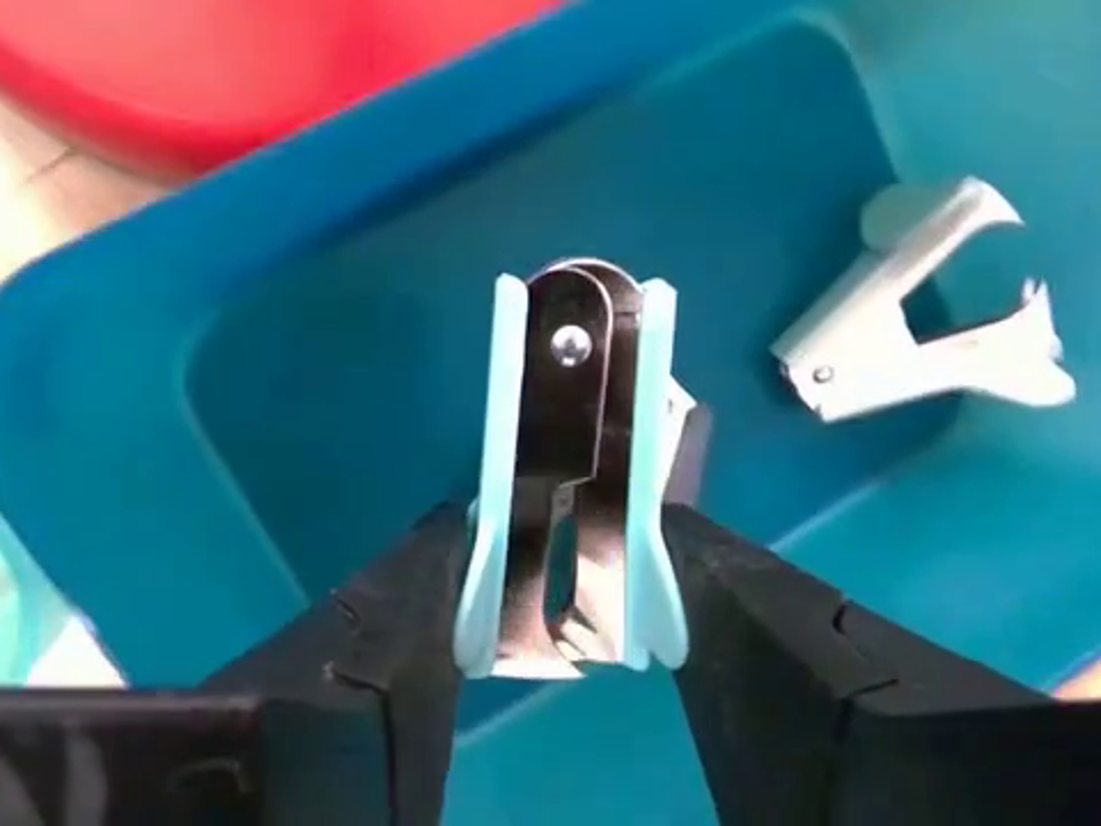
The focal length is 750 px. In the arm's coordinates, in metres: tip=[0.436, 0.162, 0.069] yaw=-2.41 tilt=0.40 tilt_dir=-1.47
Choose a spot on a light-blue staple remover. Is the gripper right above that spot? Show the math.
Light-blue staple remover: at (572, 469)
Spot straight below the gripper: (560, 549)
Offset right in the picture ≈ -0.004 m
Offset up in the picture ≈ 0.013 m
Picture right, in the arm's axes = (cos(yaw), sin(yaw)) = (cos(-2.41), sin(-2.41)) = (-0.744, -0.668)
Picture up, in the arm's axes = (-sin(yaw), cos(yaw)) = (0.668, -0.744)
Move = offset right × picture right + offset up × picture up = -0.004 × (-0.744, -0.668) + 0.013 × (0.668, -0.744) = (0.012, -0.007) m
Goal = tip + move = (0.436, 0.162) + (0.012, -0.007) = (0.448, 0.155) m
Distance to move = √(0.012² + (-0.007)²) = 0.014 m
Lined up (within 0.02 m)? 0.014 < 0.02, so yes
